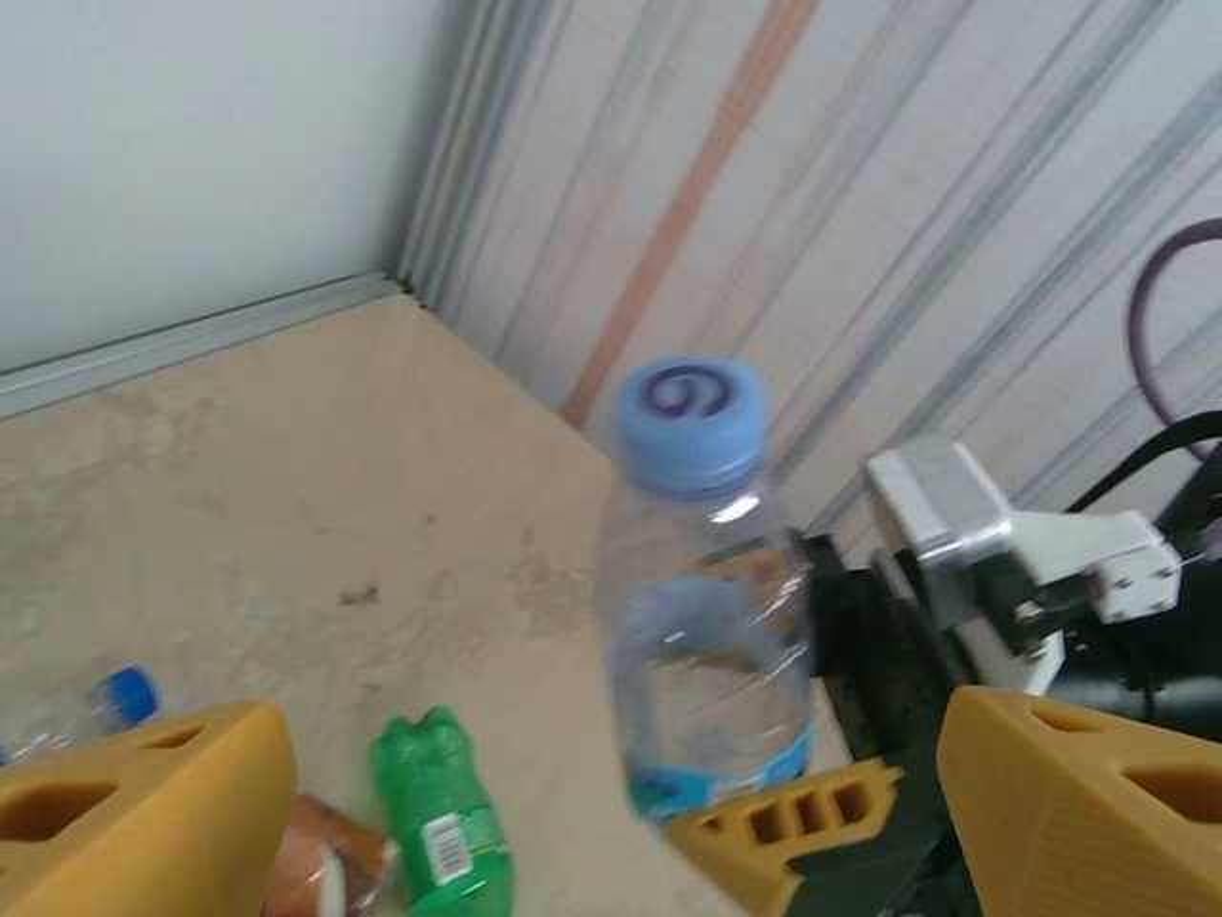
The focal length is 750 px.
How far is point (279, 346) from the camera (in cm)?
70.2
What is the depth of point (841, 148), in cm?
63.1
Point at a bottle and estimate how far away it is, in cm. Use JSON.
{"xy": [701, 568], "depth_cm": 17.0}
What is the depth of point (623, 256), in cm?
77.1
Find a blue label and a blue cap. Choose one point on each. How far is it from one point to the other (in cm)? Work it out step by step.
Blue label: pixel (659, 791), depth ≈ 20.7 cm
Blue cap: pixel (694, 411), depth ≈ 15.3 cm
Gap in the image plane ≈ 10.3 cm
Depth gap = 20.7 - 15.3 = 5.4 cm
Straight-line distance = √(gap in the image plane² + depth gap²) = √(10.3² + 5.4²) = 11.6 cm
